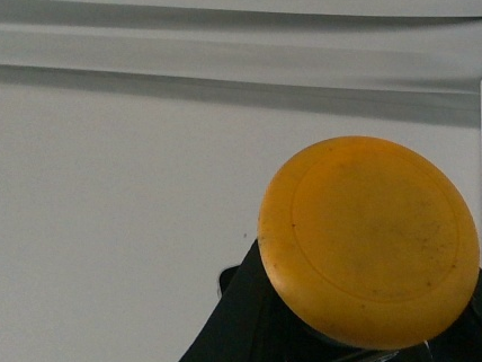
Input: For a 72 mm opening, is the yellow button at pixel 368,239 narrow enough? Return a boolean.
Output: True
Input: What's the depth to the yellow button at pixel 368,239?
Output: It's 6.8 cm away.
